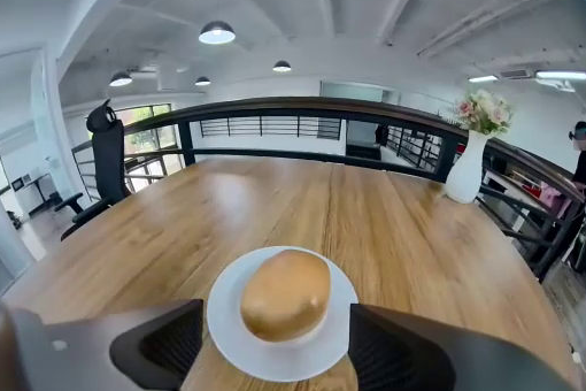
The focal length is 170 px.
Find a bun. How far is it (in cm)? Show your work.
Location: (284, 294)
Edges: (245, 286), (327, 307)
Size in pixels = √((327 - 245)² + (307 - 286)²) = 85 px
Real size ≈ 6.6 cm
Distance from the camera = focal length × real size / size in pixels = 170 × 6.6 / 85 = 13.2 cm
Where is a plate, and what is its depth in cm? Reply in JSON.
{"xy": [284, 366], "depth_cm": 11.8}
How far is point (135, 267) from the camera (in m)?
0.210
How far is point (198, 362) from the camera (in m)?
0.122
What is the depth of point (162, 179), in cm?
50.6
